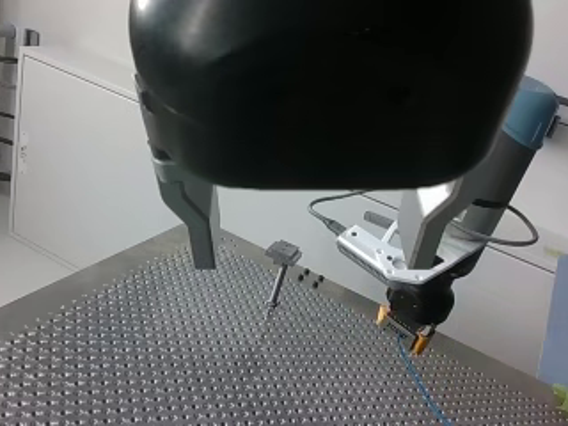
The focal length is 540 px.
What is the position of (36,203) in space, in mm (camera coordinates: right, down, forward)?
(-899, -35, 1949)

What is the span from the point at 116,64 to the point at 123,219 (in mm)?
541

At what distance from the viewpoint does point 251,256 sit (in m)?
0.981

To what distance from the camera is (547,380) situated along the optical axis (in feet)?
3.069

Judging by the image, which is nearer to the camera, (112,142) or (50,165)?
(112,142)

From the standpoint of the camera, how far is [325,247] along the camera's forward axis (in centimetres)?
147.9

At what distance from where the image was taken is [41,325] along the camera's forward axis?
66.4 centimetres

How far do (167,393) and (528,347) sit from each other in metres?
1.011

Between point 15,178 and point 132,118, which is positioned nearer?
point 132,118

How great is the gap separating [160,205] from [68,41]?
2.477 feet

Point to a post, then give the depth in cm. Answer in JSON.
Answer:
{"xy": [279, 283], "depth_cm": 83.7}

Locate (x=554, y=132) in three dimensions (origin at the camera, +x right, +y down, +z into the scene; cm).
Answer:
(68.9, -20.5, 140.3)

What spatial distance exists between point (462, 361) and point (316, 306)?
24.6 centimetres

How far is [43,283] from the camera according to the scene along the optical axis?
1921 mm

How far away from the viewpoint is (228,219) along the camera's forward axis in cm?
160.1

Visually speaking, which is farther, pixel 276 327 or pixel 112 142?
pixel 112 142

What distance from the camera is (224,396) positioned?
64.2 cm

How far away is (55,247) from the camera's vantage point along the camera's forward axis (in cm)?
196.7
